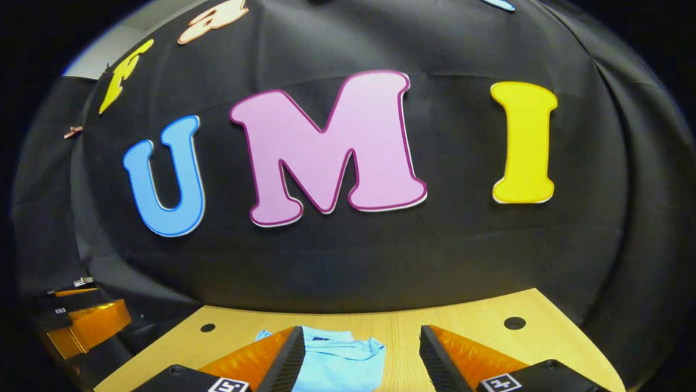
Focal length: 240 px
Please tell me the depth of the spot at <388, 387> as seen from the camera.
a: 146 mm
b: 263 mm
b: 263 mm

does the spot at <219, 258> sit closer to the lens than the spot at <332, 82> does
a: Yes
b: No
b: No

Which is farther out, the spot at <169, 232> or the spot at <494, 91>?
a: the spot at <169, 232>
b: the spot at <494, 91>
a: the spot at <169, 232>

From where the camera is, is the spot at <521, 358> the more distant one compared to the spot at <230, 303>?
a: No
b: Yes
a: No

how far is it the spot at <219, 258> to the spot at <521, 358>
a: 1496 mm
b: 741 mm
b: 741 mm

